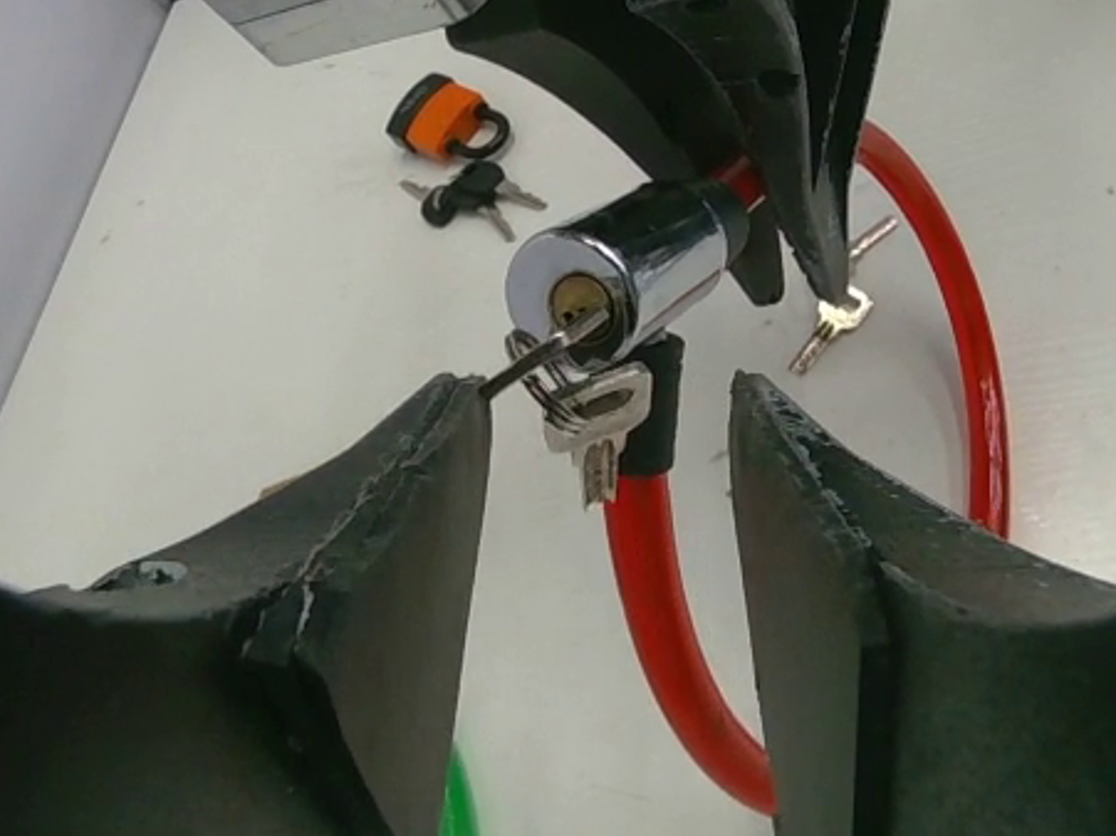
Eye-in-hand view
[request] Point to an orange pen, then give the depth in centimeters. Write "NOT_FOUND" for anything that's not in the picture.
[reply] NOT_FOUND
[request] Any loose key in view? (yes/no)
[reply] Yes
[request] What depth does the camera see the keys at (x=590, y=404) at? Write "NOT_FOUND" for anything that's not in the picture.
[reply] I'd say 15.8 centimeters.
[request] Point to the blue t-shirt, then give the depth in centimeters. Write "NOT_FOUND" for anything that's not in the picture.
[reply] NOT_FOUND
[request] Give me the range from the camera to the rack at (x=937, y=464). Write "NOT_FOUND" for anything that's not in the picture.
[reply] NOT_FOUND
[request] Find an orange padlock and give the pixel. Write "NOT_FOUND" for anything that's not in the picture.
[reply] (x=454, y=119)
